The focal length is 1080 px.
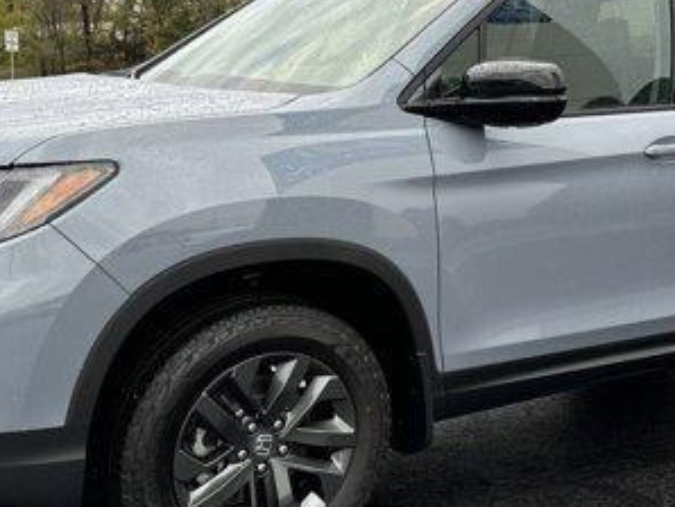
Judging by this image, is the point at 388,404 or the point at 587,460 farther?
the point at 587,460

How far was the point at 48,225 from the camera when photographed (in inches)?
102

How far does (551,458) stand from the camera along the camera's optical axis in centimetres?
408

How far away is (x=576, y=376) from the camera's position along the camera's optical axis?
3.47 m

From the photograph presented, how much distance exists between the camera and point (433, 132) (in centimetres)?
309

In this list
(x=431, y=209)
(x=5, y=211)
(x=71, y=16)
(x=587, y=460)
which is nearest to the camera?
(x=5, y=211)

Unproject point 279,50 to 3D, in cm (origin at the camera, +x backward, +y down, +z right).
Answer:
(-364, -68, -19)

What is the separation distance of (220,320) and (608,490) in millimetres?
1679

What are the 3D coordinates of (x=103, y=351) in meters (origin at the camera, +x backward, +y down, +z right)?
(-2.68, 0.24, -0.57)

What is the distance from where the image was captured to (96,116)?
2.87m

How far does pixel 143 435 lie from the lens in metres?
2.78

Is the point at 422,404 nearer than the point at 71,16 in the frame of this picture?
Yes

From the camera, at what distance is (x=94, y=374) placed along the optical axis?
2.68 m

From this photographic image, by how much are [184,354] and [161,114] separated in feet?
2.09

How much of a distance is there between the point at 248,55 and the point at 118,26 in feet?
196

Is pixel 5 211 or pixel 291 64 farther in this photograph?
pixel 291 64

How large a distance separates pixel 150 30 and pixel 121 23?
7.10 ft

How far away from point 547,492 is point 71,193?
203cm

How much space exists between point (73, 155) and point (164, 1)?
58.4 meters

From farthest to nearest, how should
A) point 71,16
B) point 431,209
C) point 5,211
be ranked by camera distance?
1. point 71,16
2. point 431,209
3. point 5,211

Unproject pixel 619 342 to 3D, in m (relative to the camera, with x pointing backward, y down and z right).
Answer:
(-3.52, 0.30, 0.94)

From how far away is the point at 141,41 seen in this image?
6051 centimetres

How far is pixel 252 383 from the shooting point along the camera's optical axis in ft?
9.65
